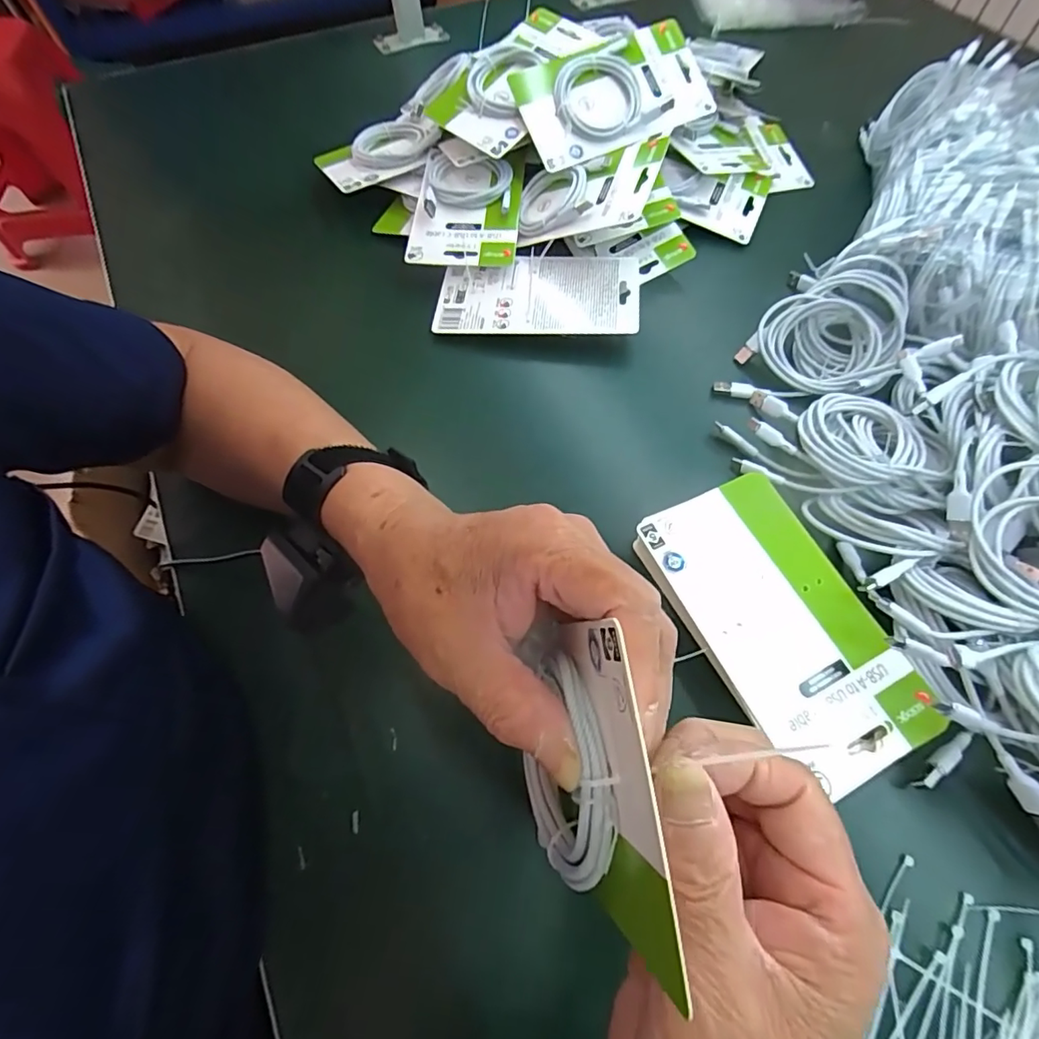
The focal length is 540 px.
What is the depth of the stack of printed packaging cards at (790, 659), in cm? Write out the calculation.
Opposite edges: (679, 503), (885, 767)
True size ~ 20.9 cm
Apparent size = sqrt((885 - 679)**2 + (767 - 503)**2) = 335 px
Depth = focal length * true size / apparent size = 540 * 20.9 / 335 = 33.7 cm
